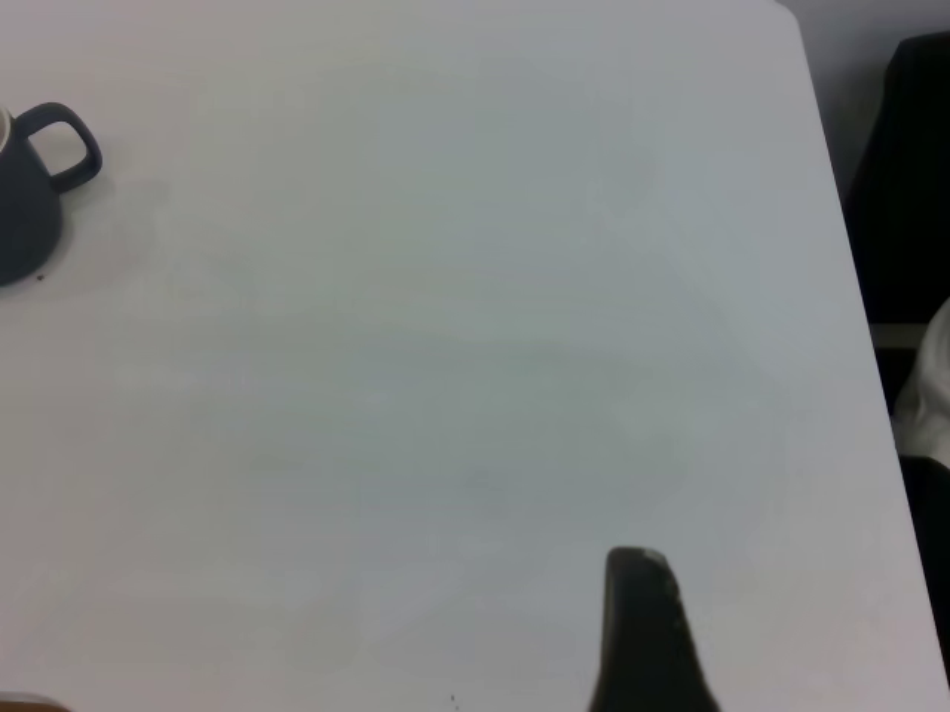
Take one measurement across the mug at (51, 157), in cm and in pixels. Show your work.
Physical size ~ 8.7 cm
Edge pixels: (51, 103), (51, 252)
Size in pixels = 252 - 103 = 149 px
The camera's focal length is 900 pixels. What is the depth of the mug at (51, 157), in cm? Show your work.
Depth = focal length * physical size / size in pixels = 900 * 8.7 / 149 = 52.6 cm
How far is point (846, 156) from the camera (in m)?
0.998
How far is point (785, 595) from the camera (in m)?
0.472
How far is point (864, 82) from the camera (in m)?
0.917
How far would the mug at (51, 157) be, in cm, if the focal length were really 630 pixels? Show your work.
Depth = focal length * physical size / size in pixels = 630 * 8.7 / 149 = 36.8 cm
